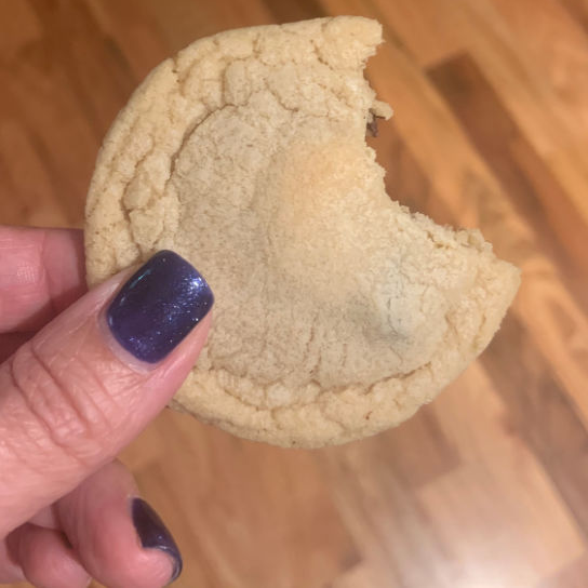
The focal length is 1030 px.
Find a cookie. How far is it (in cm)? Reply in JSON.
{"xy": [293, 237], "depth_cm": 16.1}
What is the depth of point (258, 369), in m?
0.170
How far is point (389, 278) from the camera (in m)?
0.164
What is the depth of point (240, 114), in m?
0.166
